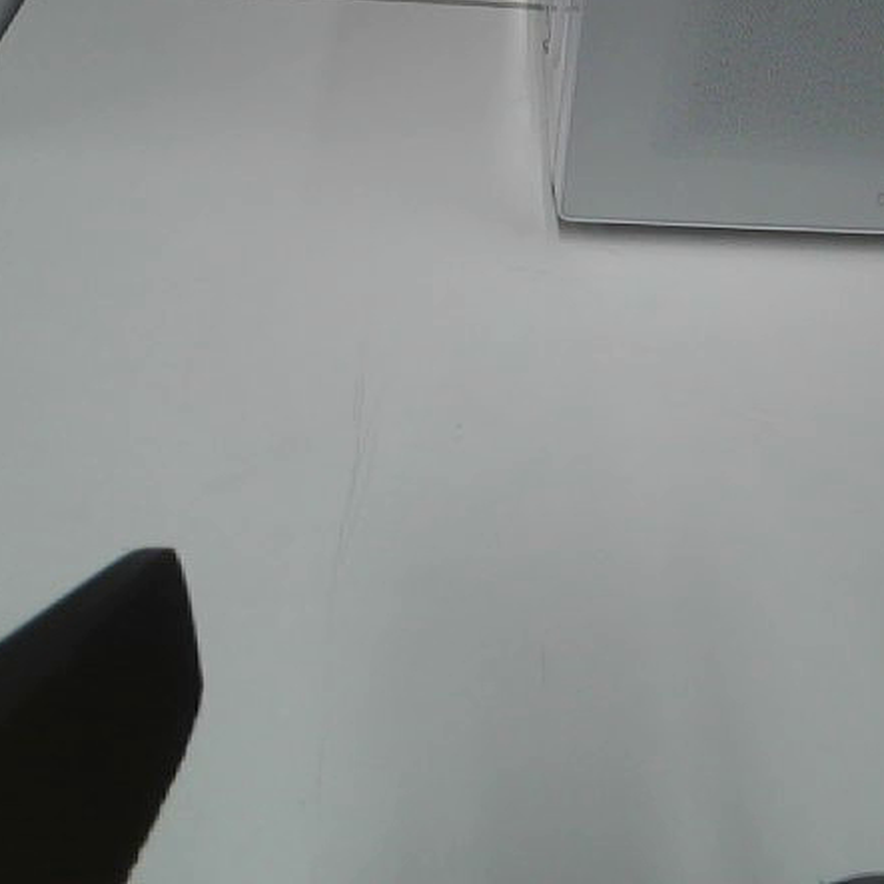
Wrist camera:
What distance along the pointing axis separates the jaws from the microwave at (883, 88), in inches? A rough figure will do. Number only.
15

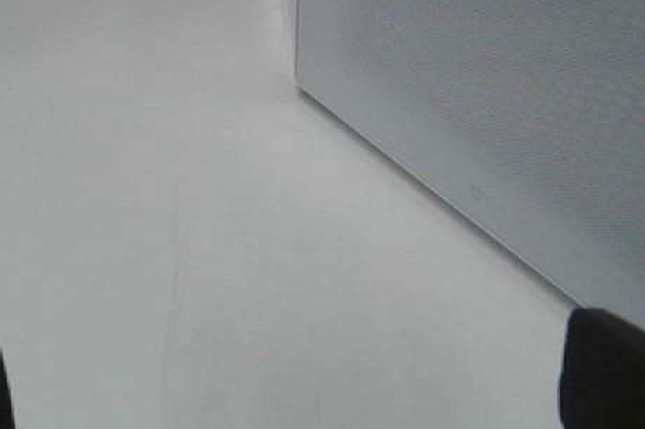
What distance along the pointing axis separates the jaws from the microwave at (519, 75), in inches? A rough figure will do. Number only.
10

